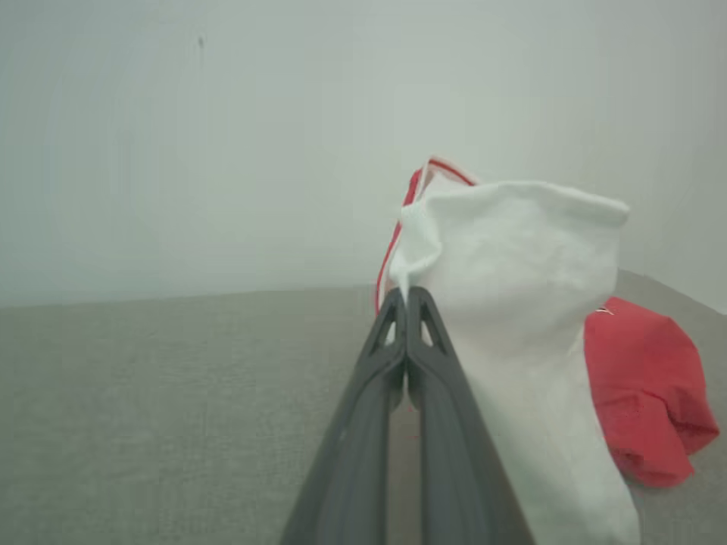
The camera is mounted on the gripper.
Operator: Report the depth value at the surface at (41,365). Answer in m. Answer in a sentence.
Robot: I'd say 0.277 m.
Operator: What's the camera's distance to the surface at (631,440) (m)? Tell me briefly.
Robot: Looks like 0.193 m.
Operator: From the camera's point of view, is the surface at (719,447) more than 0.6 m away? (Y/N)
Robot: N
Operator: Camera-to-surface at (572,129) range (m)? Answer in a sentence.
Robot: Its depth is about 0.613 m.
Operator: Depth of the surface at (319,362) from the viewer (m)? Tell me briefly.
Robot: About 0.300 m from the camera.
